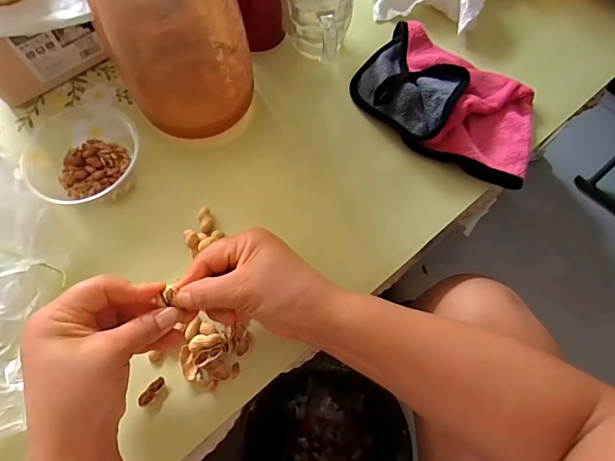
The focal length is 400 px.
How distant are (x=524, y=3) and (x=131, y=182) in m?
0.503

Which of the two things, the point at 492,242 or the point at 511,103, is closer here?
the point at 511,103

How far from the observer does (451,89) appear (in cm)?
41.2

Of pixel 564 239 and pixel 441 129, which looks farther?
pixel 564 239

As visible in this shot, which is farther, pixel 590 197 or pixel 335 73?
pixel 590 197

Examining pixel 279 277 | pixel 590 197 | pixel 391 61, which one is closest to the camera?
pixel 279 277

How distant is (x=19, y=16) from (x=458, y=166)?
44.1 cm

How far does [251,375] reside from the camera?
1.141ft

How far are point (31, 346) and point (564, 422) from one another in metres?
0.349

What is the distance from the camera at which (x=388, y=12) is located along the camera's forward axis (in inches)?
19.56

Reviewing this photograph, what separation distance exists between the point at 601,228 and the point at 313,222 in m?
0.929

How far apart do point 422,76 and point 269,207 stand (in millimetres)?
215

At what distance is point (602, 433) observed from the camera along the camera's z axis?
25.9cm

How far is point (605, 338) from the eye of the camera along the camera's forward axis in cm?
112.2

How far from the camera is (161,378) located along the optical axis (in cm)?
34.0

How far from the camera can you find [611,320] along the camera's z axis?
106.5 cm

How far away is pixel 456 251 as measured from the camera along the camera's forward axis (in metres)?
1.467

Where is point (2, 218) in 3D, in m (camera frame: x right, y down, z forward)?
(-0.279, -0.011, 0.368)

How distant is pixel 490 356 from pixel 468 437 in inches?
2.43

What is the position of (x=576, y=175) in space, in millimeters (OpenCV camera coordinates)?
(663, -136, 995)

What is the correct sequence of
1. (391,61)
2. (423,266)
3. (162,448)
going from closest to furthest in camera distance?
(162,448) → (391,61) → (423,266)

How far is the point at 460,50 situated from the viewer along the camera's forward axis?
48.4cm

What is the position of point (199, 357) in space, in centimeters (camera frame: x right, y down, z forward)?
(-9.1, 10.8, 34.1)
